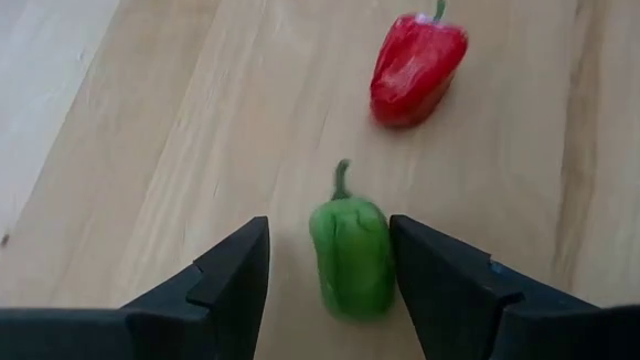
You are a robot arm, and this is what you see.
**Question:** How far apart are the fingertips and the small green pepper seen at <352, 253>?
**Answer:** 1.1cm

